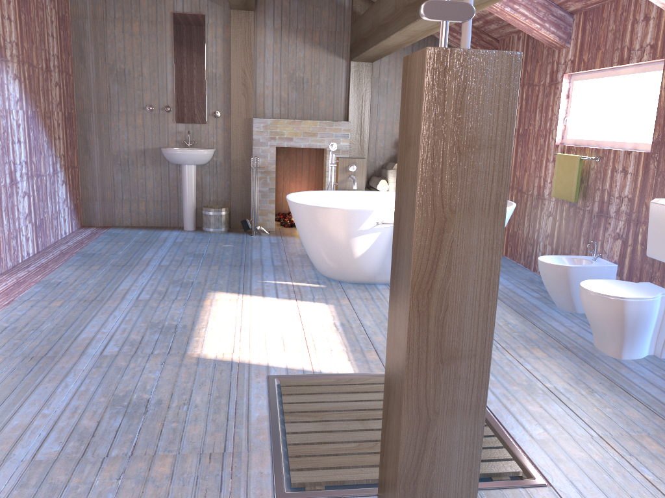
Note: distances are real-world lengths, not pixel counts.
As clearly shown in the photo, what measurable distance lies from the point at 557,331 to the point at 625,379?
28.6 inches

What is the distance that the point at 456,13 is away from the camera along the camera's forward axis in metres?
1.72

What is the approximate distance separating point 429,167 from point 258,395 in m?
1.63

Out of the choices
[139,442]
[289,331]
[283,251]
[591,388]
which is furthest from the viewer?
[283,251]

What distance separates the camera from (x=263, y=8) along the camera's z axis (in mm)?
6481

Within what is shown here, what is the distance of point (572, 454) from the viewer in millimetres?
2330

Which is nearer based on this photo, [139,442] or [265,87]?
[139,442]

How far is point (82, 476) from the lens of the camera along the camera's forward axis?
6.82ft

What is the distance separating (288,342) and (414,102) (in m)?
2.12

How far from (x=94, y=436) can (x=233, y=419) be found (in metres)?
0.56

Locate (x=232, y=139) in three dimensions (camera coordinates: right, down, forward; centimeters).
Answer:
(-115, -126, 665)

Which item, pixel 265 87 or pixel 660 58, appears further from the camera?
pixel 265 87

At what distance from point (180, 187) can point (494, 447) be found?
5295 mm

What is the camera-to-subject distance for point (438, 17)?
5.63 feet

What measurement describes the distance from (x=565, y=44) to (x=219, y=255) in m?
3.55

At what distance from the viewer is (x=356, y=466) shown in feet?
7.18

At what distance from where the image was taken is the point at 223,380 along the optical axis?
9.43ft

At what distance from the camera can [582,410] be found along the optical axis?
8.87 ft

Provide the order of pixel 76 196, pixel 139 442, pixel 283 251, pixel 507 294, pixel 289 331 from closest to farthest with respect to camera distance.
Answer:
pixel 139 442 < pixel 289 331 < pixel 507 294 < pixel 283 251 < pixel 76 196

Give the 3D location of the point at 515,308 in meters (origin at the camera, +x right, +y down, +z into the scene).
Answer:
(1.34, 0.43, 4.21)

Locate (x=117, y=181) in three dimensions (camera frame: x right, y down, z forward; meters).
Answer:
(-2.50, -0.78, 6.68)

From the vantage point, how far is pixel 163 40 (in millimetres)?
6414

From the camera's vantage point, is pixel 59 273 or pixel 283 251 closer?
pixel 59 273
